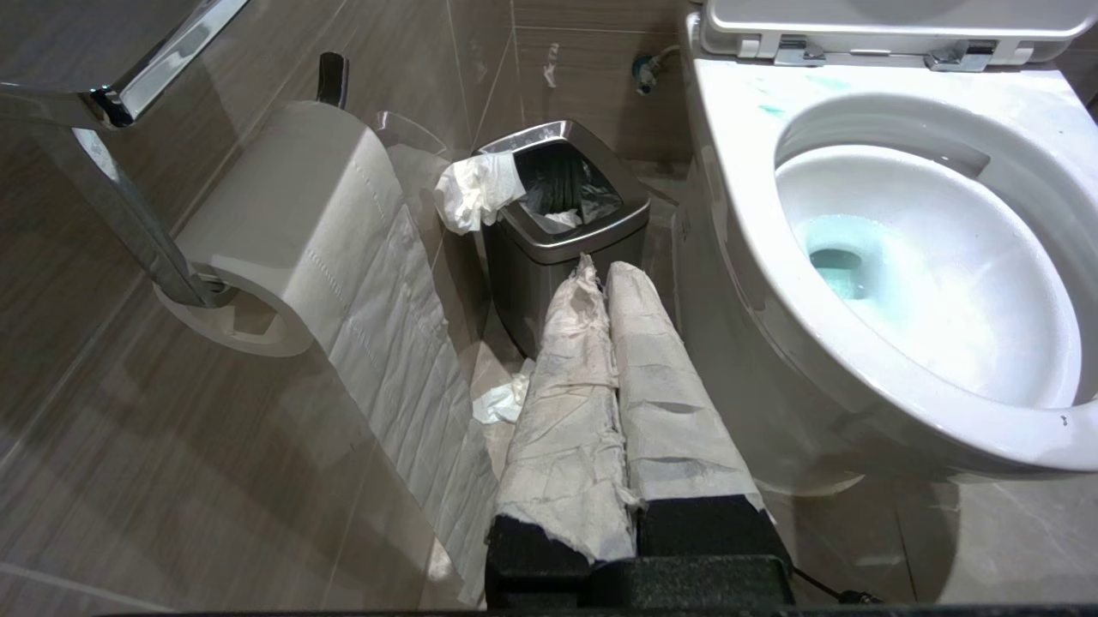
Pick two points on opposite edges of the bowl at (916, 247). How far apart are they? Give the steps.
Real size ≈ 33.5 cm
Endpoints: (807, 153), (1075, 384)
Size in pixels = √((1075 − 807)² + (384 − 153)²) = 354 px
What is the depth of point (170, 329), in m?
0.27
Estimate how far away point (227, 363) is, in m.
0.32
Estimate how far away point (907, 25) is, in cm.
58.7
